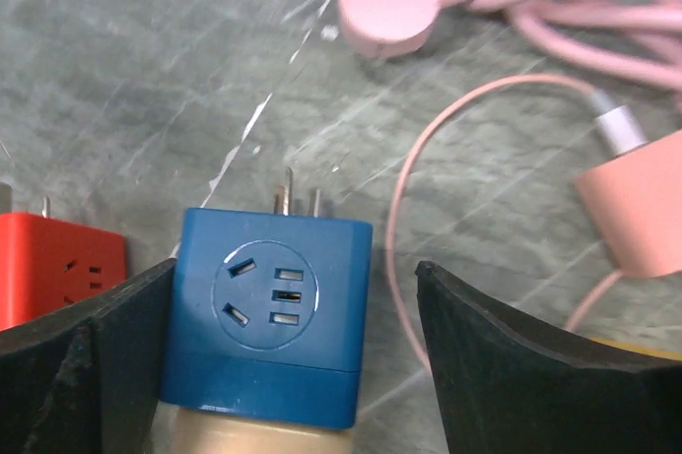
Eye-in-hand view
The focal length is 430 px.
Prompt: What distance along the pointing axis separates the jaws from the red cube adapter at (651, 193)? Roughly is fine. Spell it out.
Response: Sixteen millimetres

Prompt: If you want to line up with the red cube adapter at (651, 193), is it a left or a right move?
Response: Right

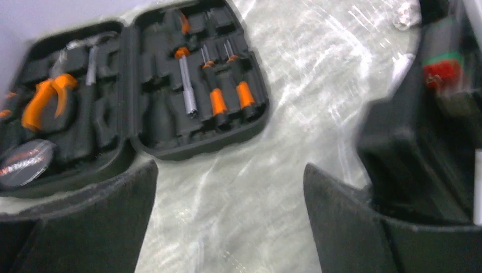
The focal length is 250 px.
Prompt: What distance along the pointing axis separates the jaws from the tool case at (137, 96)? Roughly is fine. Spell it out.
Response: One hundred twenty-seven millimetres

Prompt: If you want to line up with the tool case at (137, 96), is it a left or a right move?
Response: Left

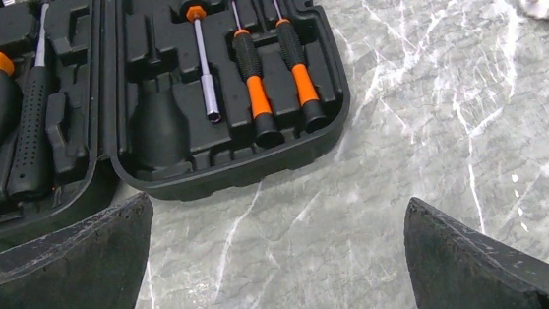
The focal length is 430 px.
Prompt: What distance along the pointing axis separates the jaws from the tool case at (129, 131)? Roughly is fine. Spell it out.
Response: Ninety-two millimetres

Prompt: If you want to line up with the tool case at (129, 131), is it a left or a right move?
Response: Left

